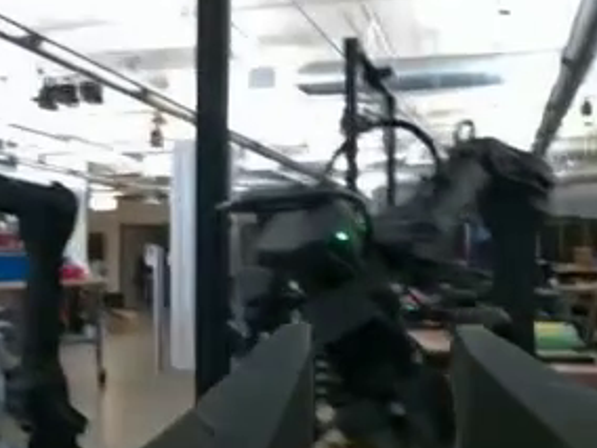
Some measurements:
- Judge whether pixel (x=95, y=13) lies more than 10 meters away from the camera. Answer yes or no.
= no
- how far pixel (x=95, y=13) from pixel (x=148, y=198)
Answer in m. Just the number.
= 1.56
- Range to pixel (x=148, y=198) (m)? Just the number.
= 5.35
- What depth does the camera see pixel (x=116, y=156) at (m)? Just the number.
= 5.40
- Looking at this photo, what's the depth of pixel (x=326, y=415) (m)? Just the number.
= 0.45
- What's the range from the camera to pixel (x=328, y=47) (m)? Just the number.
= 4.85
